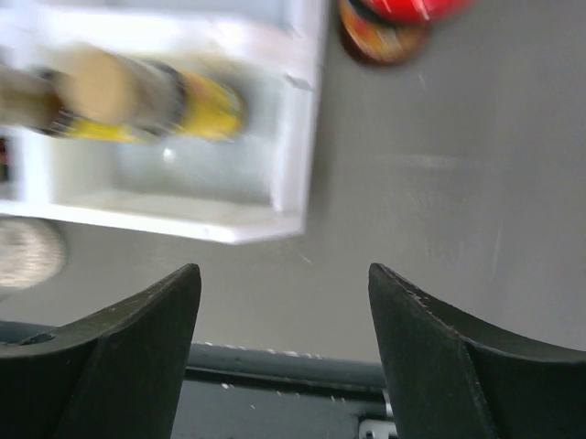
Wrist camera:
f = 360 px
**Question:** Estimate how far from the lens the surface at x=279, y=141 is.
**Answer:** about 24.8 cm

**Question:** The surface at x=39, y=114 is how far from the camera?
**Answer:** about 17.8 cm

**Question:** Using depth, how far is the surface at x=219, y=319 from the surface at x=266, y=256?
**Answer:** about 7.8 cm

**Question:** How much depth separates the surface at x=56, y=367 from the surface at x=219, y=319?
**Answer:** about 27.5 cm

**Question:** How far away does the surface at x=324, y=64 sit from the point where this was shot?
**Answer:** about 27.3 cm

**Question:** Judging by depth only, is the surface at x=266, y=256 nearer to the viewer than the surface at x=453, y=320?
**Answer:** no

